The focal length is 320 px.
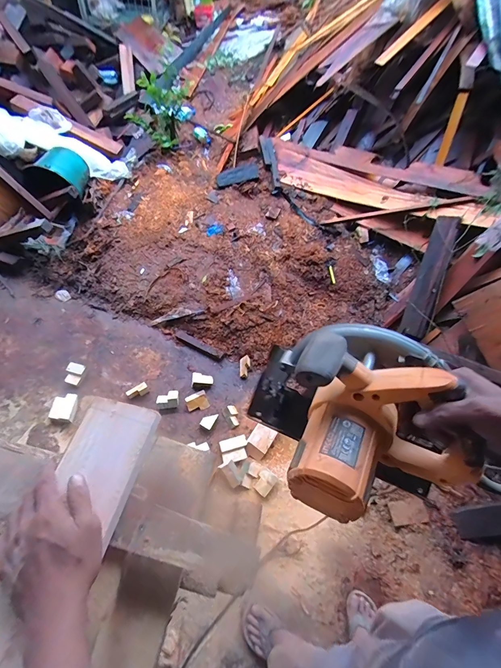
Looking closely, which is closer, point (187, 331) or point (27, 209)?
point (187, 331)

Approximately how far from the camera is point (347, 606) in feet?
3.57

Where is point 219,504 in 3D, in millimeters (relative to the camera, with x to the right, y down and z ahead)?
(-47, 258, 484)

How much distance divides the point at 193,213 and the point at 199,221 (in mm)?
60

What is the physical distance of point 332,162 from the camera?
1.87 meters

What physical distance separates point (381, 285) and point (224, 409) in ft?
3.18

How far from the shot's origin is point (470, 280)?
60.62 inches

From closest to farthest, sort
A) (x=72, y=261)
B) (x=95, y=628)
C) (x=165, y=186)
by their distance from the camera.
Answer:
(x=95, y=628) → (x=72, y=261) → (x=165, y=186)

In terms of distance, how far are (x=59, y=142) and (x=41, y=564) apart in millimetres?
2465

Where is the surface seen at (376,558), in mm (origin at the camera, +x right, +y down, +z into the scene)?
(448, 800, 1139)

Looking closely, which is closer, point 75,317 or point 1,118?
point 75,317

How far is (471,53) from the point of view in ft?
4.88

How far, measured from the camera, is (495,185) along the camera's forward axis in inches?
55.36

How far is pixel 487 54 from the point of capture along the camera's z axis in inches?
55.68

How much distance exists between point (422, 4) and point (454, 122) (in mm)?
660

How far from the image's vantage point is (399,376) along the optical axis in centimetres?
36.3

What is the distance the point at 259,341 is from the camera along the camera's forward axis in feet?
5.08

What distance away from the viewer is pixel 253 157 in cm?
208.6

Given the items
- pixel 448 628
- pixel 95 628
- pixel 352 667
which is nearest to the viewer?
pixel 448 628

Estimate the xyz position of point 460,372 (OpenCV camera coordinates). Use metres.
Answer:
(0.233, 0.043, 0.355)

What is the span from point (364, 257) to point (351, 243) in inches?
4.26

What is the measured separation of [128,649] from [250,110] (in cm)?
286.6

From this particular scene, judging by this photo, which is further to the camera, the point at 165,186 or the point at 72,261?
the point at 165,186
